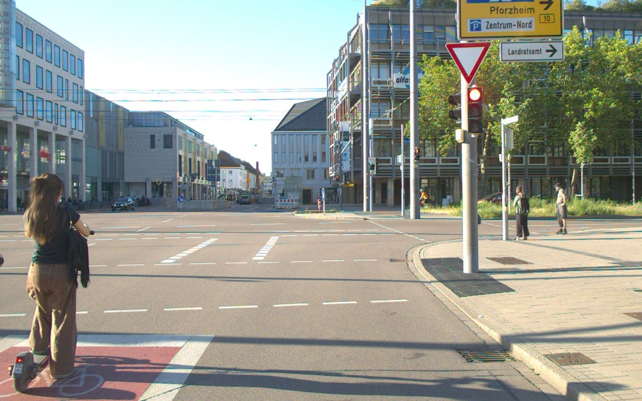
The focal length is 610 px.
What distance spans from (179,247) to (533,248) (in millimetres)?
9276

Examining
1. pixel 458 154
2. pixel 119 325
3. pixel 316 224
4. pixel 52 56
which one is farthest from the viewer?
pixel 52 56

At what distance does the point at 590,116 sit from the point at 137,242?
54.0m

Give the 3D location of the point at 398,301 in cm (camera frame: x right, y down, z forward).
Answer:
(107, 133, 844)

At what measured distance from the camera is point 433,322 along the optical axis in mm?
7182

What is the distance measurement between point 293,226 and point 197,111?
1199 cm

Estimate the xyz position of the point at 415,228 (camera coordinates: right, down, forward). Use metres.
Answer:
(3.64, 1.02, 23.57)

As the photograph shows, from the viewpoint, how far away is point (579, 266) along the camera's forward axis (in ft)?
37.6

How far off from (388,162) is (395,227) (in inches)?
1708

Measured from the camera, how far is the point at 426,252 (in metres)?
14.7

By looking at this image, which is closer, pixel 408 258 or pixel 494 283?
pixel 494 283

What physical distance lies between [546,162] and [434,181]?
1379 centimetres

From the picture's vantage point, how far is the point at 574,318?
7030mm

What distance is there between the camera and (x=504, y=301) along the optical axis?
8.30 metres

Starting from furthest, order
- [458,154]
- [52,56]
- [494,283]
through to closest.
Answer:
1. [52,56]
2. [458,154]
3. [494,283]

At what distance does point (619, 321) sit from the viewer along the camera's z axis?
674cm

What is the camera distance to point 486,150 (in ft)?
204

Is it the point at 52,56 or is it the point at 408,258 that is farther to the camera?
the point at 52,56

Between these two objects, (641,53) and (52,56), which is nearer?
(641,53)

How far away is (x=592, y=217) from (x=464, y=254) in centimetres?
1817

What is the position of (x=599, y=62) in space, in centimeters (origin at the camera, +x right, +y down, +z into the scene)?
(2686, -1267, 5783)

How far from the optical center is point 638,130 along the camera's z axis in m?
68.4

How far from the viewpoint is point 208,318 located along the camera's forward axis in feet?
24.2
